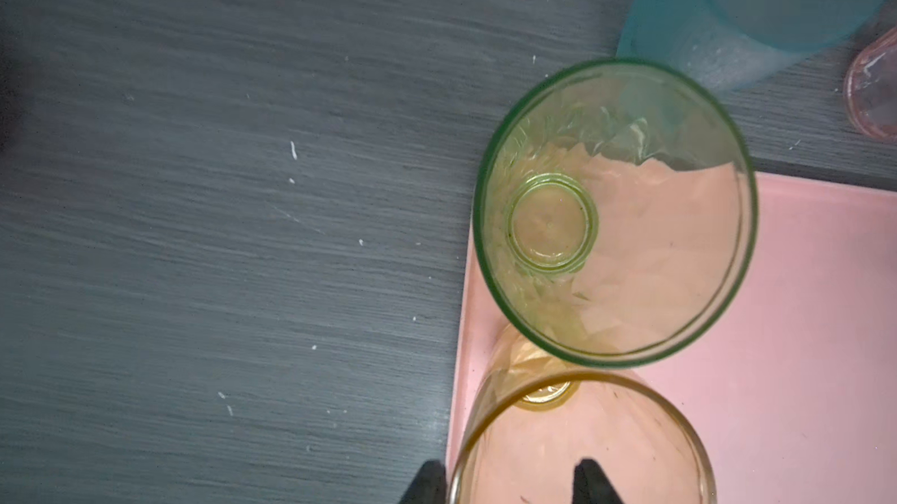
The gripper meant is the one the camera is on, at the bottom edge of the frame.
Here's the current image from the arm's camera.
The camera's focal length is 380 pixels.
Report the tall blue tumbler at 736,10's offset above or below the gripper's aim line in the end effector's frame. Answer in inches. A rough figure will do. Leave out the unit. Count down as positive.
-4

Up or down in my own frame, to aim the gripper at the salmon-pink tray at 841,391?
down

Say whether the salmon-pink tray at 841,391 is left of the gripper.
no

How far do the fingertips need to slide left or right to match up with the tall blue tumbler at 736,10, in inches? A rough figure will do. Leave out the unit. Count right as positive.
3

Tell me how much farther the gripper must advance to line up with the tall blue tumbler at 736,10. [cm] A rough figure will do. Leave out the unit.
9

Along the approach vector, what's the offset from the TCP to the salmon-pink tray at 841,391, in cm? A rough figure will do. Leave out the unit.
14

